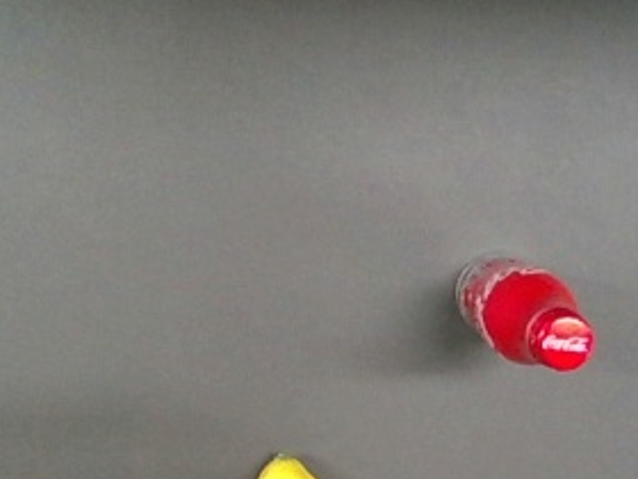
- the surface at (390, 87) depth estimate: 58.4 cm
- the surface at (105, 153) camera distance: 58.7 cm
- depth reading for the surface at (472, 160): 58.7 cm
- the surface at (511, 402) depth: 59.5 cm
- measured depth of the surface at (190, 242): 59.1 cm
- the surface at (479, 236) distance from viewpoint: 58.9 cm
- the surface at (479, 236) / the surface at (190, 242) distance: 18.7 cm
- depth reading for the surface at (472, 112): 58.6 cm
